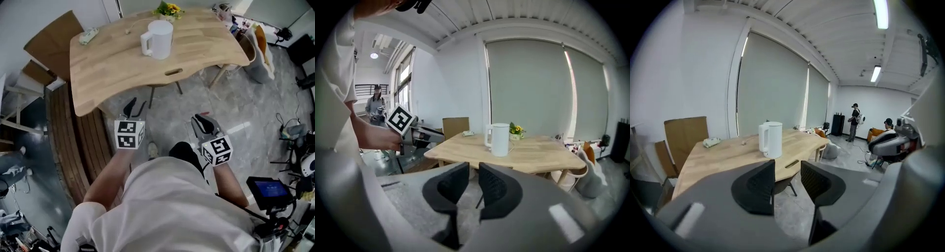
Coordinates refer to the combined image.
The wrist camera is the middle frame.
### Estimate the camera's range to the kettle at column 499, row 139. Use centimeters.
52 cm.

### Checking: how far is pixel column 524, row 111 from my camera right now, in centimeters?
110 cm.

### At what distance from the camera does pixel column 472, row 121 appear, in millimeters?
1309 mm.

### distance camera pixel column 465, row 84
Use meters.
1.24 m.

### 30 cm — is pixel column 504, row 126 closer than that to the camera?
No.

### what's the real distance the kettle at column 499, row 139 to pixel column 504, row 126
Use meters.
0.10 m.

